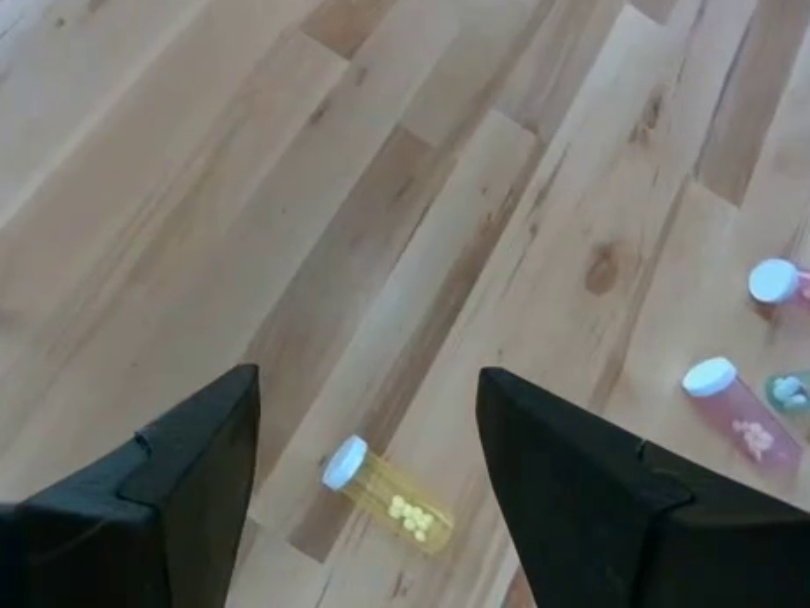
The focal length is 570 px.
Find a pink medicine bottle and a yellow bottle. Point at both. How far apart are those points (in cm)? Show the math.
Pink medicine bottle: at (733, 411), depth: about 32.3 cm
Yellow bottle: at (361, 474), depth: about 28.5 cm
Difference across the image: about 21.7 cm
Depth difference = 32.3 - 28.5 = 3.8 cm
Distance = sqrt(difference across the image^2 + depth difference^2) = sqrt(21.7^2 + 3.8^2) = 22.0 cm
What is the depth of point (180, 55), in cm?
32.6
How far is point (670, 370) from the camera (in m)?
0.33
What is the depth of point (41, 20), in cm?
31.5
